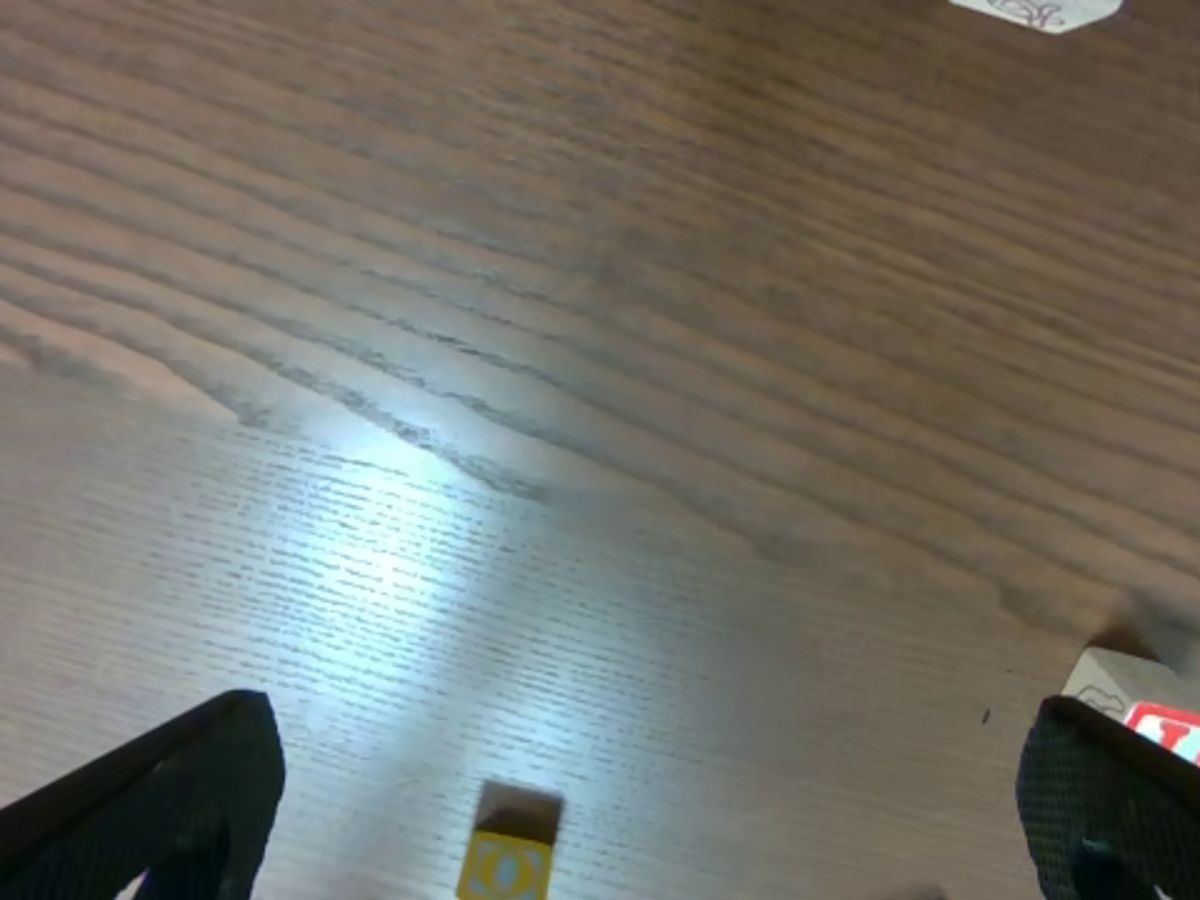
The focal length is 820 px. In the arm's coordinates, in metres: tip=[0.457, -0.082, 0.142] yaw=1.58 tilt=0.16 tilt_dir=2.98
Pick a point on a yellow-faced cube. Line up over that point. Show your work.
Yellow-faced cube: pixel (516, 846)
Spot straight below the gripper: (626, 412)
Gap right in the image ≈ -0.038 m
Gap up in the image ≈ -0.158 m
Image right, in the arm's axes = (cos(yaw), sin(yaw)) = (cos(1.58), sin(1.58)) = (-0.009, 1.000)
Image up, in the arm's axes = (-sin(yaw), cos(yaw)) = (-1.000, -0.009)
Move = gap right * image right + gap up * image up = -0.038 * (-0.009, 1.000) + (-0.158) * (-1.000, -0.009) = (0.158, -0.037) m
Target = tip + move = (0.457, -0.082) + (0.158, -0.037) = (0.615, -0.119) m
Length of the move = sqrt(0.158^2 + (-0.037)^2) = 0.162 m
Lined up before moving (within 0.02 m)? 0.162 >= 0.02, so no
